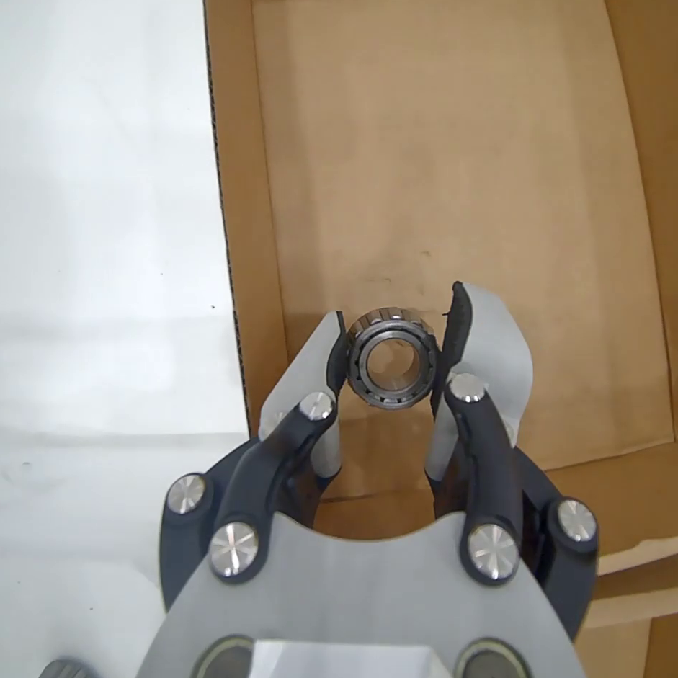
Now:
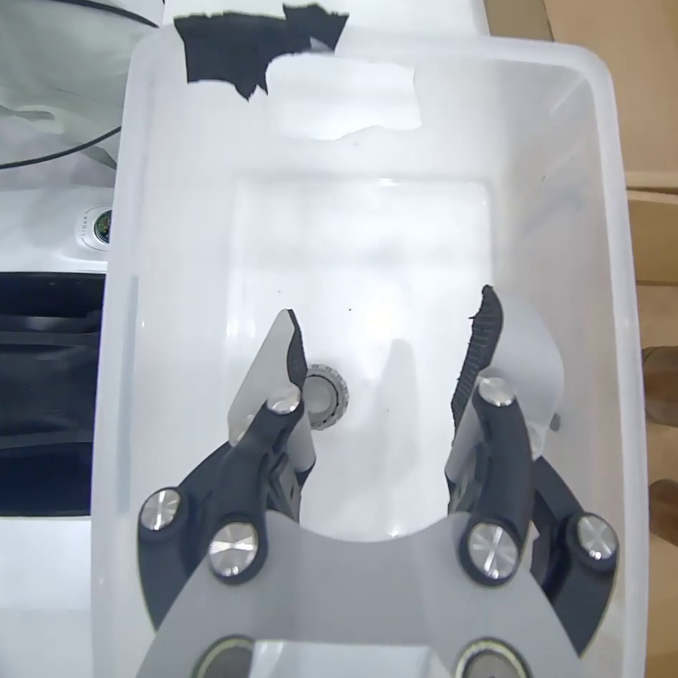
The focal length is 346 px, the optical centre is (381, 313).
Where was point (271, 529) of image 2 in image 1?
on the gripper
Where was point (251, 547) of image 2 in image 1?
on the gripper
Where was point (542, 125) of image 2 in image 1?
hidden
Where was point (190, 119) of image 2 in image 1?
out of view
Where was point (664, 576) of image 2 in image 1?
out of view
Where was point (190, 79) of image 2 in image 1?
out of view
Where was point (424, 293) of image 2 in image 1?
hidden
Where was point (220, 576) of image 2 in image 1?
on the gripper
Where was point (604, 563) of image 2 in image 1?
on the gripper
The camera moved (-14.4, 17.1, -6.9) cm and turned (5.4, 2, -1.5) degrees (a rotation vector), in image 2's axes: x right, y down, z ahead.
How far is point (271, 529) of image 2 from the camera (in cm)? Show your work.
In image 1: it moves with the camera, so can't triangulate
Estimated depth ≈ 6.1 cm
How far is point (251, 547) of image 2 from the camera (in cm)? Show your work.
In image 1: it moves with the camera, so can't triangulate
Estimated depth ≈ 5.6 cm
